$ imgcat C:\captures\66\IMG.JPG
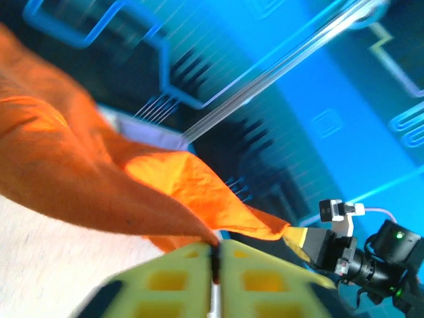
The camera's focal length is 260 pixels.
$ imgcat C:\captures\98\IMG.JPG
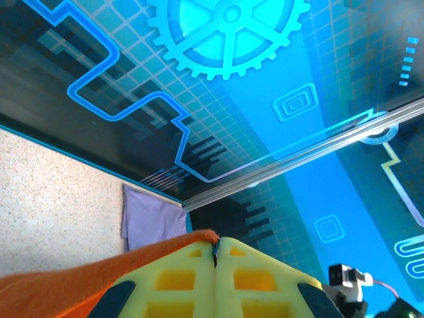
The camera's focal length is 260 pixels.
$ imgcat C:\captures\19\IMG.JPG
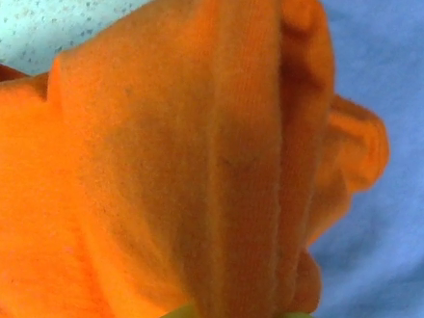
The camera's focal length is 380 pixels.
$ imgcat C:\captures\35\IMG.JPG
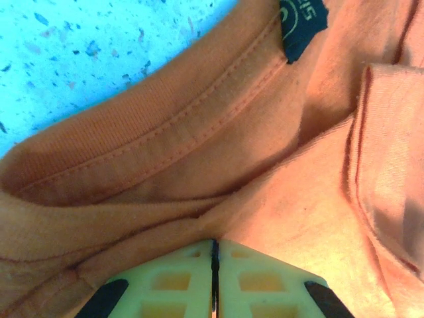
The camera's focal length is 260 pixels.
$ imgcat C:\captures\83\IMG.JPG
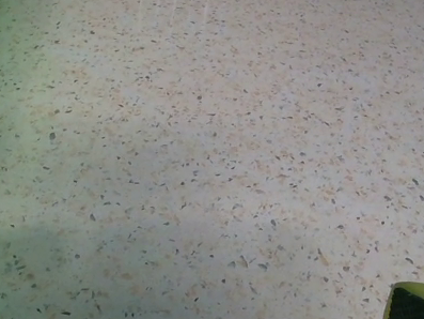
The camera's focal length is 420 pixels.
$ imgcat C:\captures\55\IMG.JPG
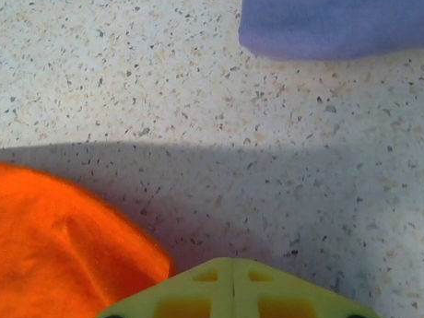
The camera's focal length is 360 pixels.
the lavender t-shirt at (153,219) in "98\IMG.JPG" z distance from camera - 0.79 metres
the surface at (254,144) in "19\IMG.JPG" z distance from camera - 0.07 metres
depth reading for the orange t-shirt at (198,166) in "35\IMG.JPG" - 0.07 metres
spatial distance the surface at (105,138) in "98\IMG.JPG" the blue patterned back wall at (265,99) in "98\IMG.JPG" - 0.41 metres
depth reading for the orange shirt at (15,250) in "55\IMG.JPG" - 0.22 metres
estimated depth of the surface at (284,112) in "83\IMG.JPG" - 0.27 metres
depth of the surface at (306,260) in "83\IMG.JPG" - 0.20 metres
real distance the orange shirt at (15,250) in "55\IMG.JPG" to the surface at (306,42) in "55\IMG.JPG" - 0.20 metres
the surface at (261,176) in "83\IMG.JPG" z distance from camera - 0.23 metres
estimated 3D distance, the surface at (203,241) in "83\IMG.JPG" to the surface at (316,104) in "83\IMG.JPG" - 0.14 metres
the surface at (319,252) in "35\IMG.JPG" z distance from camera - 0.11 metres
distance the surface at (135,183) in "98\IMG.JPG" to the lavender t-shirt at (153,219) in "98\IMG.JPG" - 0.13 metres
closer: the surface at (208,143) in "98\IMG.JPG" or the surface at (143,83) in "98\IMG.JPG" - The surface at (143,83) in "98\IMG.JPG"
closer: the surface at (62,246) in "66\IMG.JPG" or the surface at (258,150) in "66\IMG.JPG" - The surface at (62,246) in "66\IMG.JPG"
